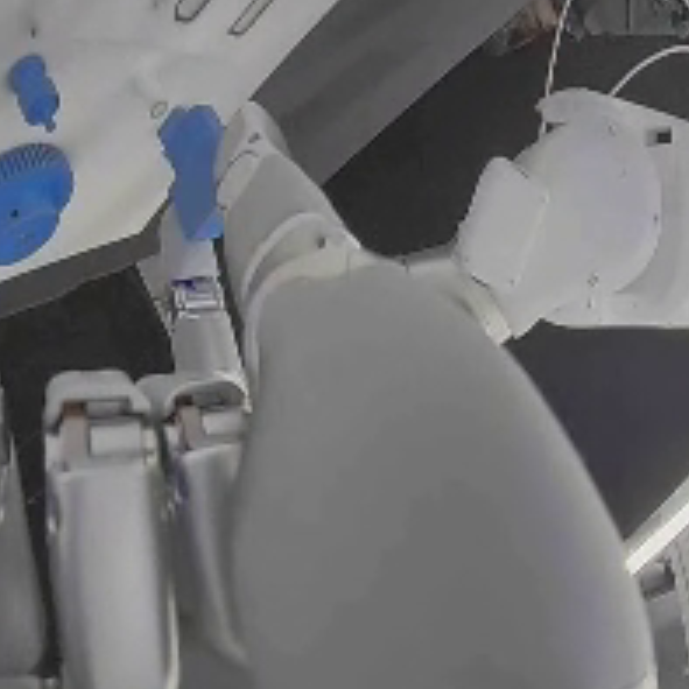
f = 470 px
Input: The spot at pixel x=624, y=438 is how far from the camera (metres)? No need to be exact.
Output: About 1.06 m from the camera.
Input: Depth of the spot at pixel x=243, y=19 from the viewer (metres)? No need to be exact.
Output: 0.19 m, roughly.
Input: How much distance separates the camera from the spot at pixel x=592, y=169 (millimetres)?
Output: 202 mm or so.
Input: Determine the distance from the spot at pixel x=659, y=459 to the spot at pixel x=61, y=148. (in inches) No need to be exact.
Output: Just about 53 in.
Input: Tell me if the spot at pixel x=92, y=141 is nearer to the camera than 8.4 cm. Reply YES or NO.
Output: NO
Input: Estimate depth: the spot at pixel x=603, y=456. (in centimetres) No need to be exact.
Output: Looks like 108 cm.
